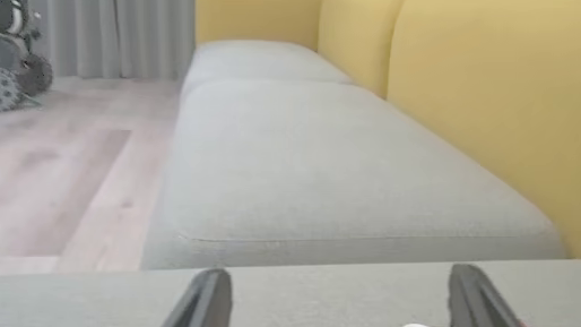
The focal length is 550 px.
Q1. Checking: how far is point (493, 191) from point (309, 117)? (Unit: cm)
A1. ~45 centimetres.

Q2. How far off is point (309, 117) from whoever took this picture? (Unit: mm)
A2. ~1154 millimetres.

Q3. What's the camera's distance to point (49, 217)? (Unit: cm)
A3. ~152 centimetres.

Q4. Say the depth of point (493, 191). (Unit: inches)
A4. ~32 inches.

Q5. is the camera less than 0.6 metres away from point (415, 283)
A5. Yes.

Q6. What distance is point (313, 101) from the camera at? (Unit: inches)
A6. ~53 inches.

